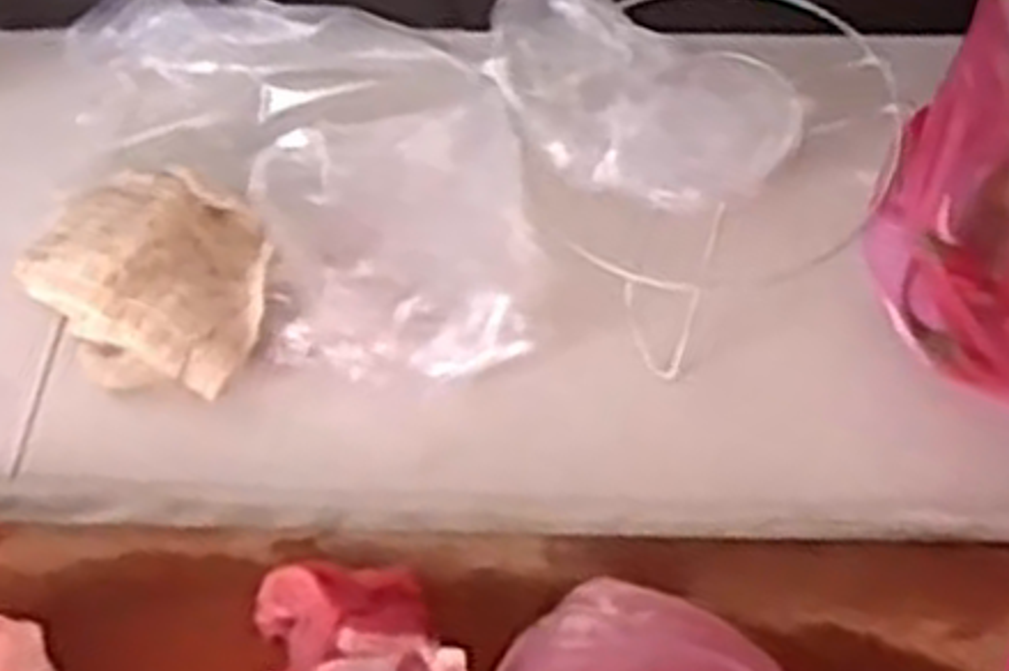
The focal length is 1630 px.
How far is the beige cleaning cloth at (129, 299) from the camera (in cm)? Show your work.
Endpoints: (17, 276), (270, 276)
True size ≈ 10.1 cm
Size in the image = 270 − 17 = 253 px
Distance from the camera = focal length × true size / size in the image = 1630 × 10.1 / 253 = 65.1 cm
